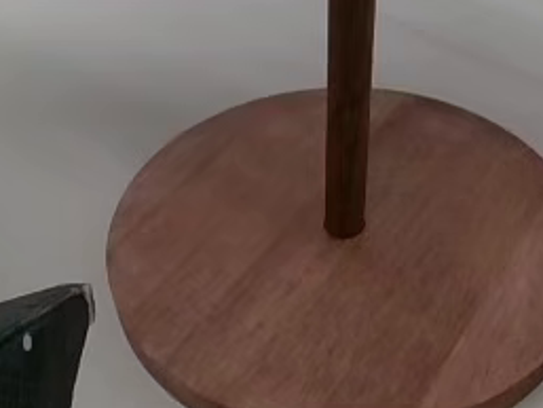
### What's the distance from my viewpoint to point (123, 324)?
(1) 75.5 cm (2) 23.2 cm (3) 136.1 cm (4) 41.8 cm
(2) 23.2 cm

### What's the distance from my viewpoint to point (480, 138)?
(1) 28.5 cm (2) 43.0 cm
(1) 28.5 cm

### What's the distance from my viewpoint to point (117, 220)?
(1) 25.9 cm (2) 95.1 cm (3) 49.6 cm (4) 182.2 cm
(1) 25.9 cm

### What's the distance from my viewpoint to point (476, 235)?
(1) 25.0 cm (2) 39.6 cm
(1) 25.0 cm

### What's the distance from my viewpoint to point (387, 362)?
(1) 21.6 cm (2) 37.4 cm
(1) 21.6 cm

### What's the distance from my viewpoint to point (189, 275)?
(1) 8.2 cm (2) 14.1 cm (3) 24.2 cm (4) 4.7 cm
(3) 24.2 cm

